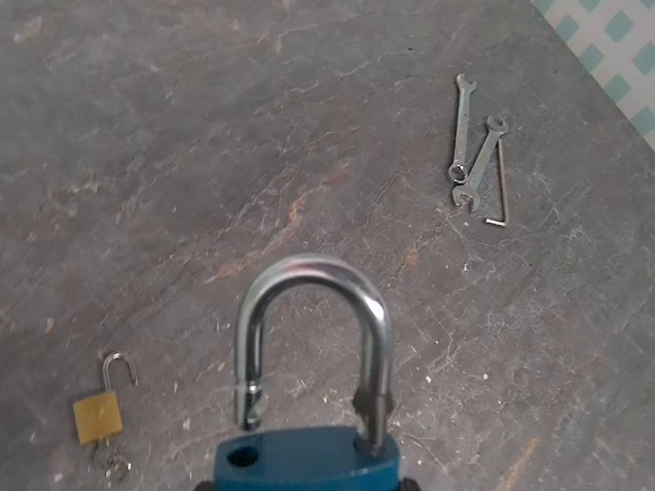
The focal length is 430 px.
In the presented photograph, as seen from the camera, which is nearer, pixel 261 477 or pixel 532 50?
pixel 261 477

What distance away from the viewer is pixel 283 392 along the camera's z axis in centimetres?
30.7

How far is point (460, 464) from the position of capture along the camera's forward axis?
0.322 m

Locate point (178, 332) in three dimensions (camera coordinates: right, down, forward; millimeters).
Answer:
(-108, 59, 304)

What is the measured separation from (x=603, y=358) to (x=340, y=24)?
43.5 centimetres

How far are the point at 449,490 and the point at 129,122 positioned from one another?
0.378 metres

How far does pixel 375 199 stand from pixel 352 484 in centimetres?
34.9

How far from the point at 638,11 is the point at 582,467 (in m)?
0.580

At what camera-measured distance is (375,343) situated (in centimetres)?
9.0

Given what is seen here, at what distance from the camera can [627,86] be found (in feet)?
2.162

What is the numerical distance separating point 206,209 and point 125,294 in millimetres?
93

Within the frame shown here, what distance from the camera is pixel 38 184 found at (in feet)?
1.054

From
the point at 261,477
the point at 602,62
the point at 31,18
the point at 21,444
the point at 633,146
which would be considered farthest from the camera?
the point at 602,62

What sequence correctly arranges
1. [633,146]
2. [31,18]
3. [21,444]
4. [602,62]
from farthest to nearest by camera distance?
1. [602,62]
2. [633,146]
3. [31,18]
4. [21,444]

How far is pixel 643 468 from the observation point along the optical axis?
369 mm

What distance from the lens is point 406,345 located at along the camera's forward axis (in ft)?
1.165

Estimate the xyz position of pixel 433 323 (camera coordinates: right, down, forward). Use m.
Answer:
(0.089, 0.062, 0.373)

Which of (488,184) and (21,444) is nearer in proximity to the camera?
(21,444)

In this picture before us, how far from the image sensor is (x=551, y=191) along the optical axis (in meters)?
0.502

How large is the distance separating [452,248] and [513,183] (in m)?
0.127

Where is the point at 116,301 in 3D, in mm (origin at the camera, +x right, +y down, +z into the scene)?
(-152, 38, 300)

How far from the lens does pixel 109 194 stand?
336 millimetres

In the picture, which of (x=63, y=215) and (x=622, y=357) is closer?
(x=63, y=215)
